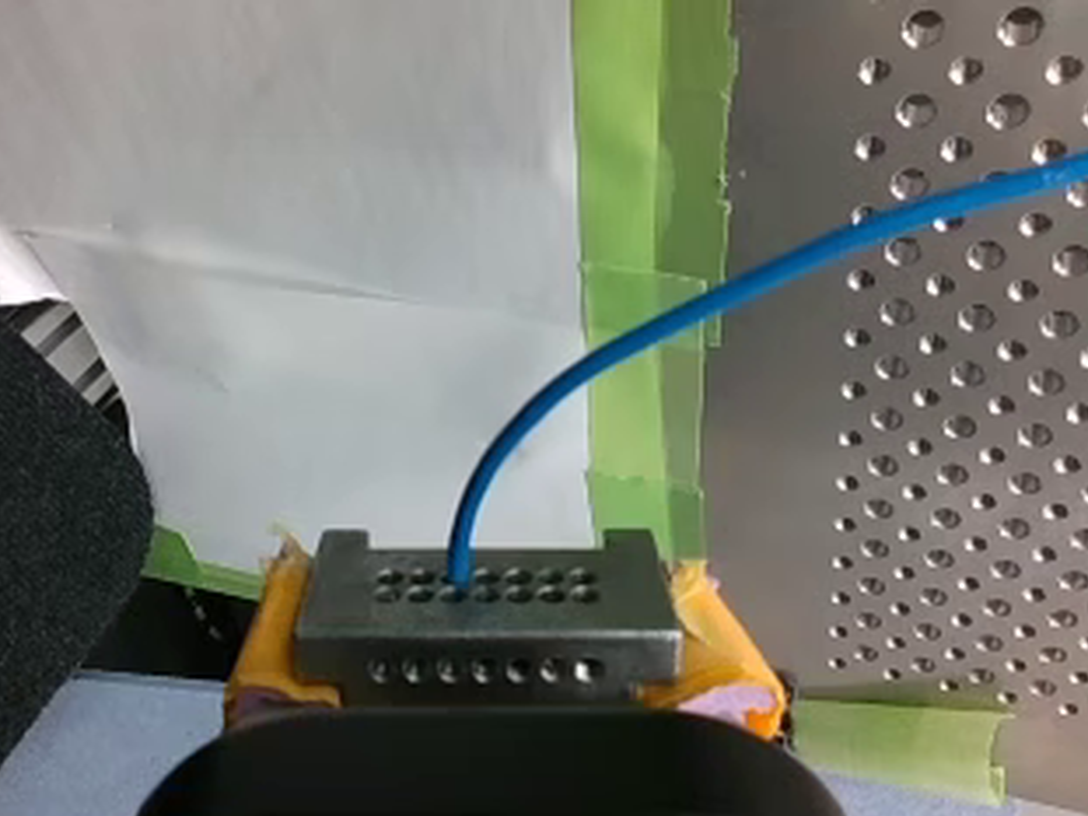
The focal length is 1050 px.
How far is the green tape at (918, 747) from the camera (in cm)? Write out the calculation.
Physical span ≈ 7.4 cm
Opposite edges: (800, 744), (992, 758)
Span in the image = √((992 − 800)² + (758 − 744)²) = 193 px
Distance = focal length × physical span ÷ span in the image = 1050 × 7.4 ÷ 193 = 40.3 cm
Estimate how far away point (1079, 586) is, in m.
0.34
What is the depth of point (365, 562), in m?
0.13
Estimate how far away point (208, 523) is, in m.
0.54
